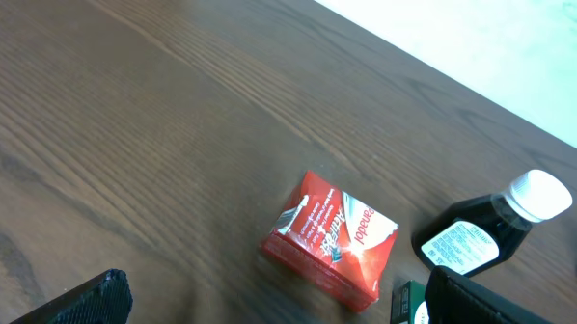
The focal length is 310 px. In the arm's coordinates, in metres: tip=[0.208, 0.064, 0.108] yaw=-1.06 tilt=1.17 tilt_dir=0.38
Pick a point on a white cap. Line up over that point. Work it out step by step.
White cap: pixel (536, 196)
Going straight down, the gripper lands: below the image
Error right in the image ≈ 0.181 m
Error up in the image ≈ 0.080 m
Image right, in the arm's axes = (cos(yaw), sin(yaw)) = (cos(-1.06), sin(-1.06)) = (0.489, -0.872)
Image up, in the arm's axes = (-sin(yaw), cos(yaw)) = (0.872, 0.489)
Move = error right × image right + error up × image up = 0.181 × (0.489, -0.872) + 0.080 × (0.872, 0.489) = (0.158, -0.119) m
Target = tip + move = (0.208, 0.064) + (0.158, -0.119) = (0.366, -0.055) m
Distance to move = √(0.158² + (-0.119)²) = 0.198 m
Already lined up (within 0.02 m)? 0.198 ≥ 0.02, so no
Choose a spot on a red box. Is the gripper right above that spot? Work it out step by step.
Red box: pixel (331, 237)
Going straight down, the gripper lands: below the image
Error right in the image ≈ 0.073 m
Error up in the image ≈ 0.071 m
Image right, in the arm's axes = (cos(yaw), sin(yaw)) = (cos(-1.06), sin(-1.06)) = (0.489, -0.872)
Image up, in the arm's axes = (-sin(yaw), cos(yaw)) = (0.872, 0.489)
Move = error right × image right + error up × image up = 0.073 × (0.489, -0.872) + 0.071 × (0.872, 0.489) = (0.098, -0.029) m
Target = tip + move = (0.208, 0.064) + (0.098, -0.029) = (0.306, 0.035) m
Distance to move = √(0.098² + (-0.029)²) = 0.102 m
Lined up (within 0.02 m)? 0.102 ≥ 0.02, so no
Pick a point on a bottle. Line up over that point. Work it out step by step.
Bottle: pixel (471, 239)
Going straight down, the gripper lands: below the image
Error right in the image ≈ 0.178 m
Error up in the image ≈ 0.077 m
Image right, in the arm's axes = (cos(yaw), sin(yaw)) = (cos(-1.06), sin(-1.06)) = (0.489, -0.872)
Image up, in the arm's axes = (-sin(yaw), cos(yaw)) = (0.872, 0.489)
Move = error right × image right + error up × image up = 0.178 × (0.489, -0.872) + 0.077 × (0.872, 0.489) = (0.154, -0.118) m
Target = tip + move = (0.208, 0.064) + (0.154, -0.118) = (0.362, -0.054) m
Distance to move = √(0.154² + (-0.118)²) = 0.194 m
Already lined up (within 0.02 m)? 0.194 ≥ 0.02, so no
